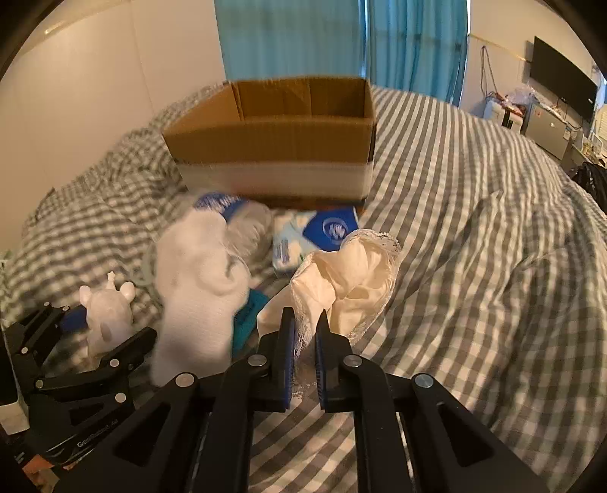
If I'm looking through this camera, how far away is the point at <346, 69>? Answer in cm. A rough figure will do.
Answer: 143cm
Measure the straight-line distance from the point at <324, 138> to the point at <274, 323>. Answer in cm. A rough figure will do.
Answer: 15cm
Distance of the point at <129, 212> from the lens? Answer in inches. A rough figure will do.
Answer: 10in
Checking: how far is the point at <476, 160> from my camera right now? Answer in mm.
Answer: 266mm
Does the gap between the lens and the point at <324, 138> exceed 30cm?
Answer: no
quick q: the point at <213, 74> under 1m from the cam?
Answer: yes
